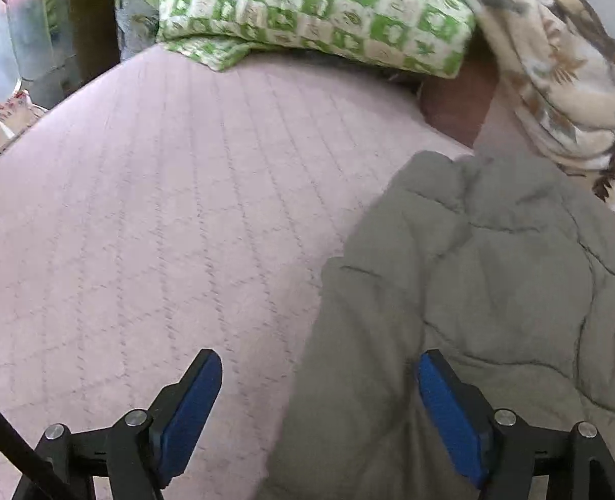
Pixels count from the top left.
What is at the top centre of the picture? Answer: It is a green and white patterned pillow.
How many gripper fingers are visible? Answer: Two gripper fingers
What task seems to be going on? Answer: Handling or tidying fabric items on a bed
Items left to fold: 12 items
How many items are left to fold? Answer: There are 12 items left to fold.
Is point x=245, y=376 nearer than 4 inches to the camera or not? Return a boolean. Answer: False
How far does the camera sit from the grey-green quilted jacket at x=499, y=287? (Unit: inches) Answer: 5.1 inches.
